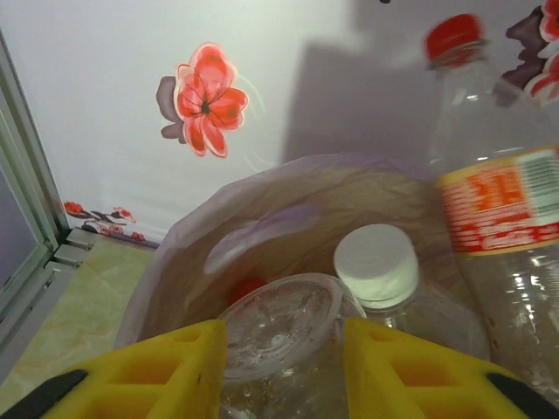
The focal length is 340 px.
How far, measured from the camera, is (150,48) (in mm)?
298

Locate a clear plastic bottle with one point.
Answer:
[279,340]

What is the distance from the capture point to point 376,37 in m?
0.270

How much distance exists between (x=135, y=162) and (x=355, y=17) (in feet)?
0.913

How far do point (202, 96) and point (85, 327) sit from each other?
299mm

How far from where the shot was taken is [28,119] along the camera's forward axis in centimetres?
36.4

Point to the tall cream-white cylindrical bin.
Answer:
(196, 239)

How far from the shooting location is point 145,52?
30.1cm

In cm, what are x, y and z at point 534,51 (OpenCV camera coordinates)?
(19.8, -12.2, 26.4)

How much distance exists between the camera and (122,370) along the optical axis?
2.56 inches

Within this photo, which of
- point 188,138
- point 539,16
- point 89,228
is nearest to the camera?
point 539,16

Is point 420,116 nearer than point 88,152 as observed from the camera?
Yes

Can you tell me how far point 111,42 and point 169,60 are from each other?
5.1 centimetres

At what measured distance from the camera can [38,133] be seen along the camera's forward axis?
0.383m

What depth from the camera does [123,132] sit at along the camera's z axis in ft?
1.206

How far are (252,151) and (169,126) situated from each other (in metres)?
0.090

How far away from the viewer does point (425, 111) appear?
30.8 centimetres

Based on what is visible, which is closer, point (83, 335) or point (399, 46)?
point (399, 46)

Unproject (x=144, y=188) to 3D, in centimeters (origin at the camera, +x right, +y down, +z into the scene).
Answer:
(-16.7, -2.5, 42.4)
